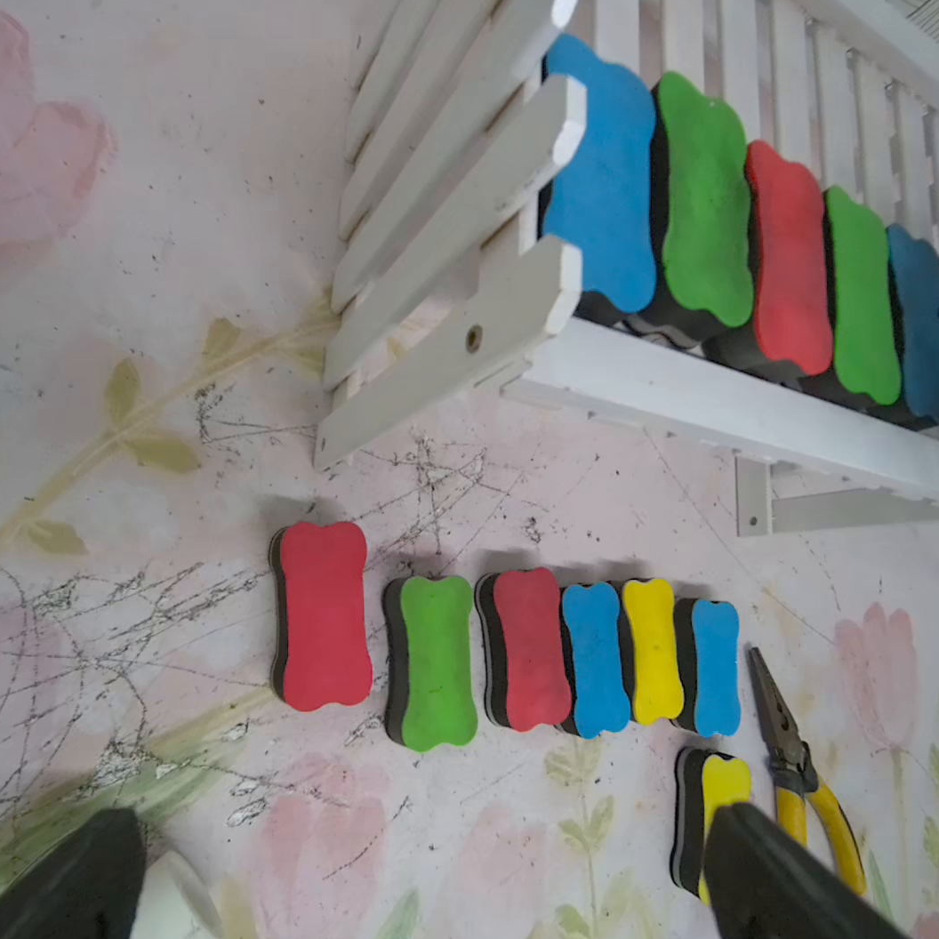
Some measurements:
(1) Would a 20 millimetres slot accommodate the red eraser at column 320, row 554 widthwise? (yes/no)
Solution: no
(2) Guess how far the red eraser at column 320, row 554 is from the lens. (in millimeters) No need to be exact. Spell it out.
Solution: two hundred forty-seven millimetres
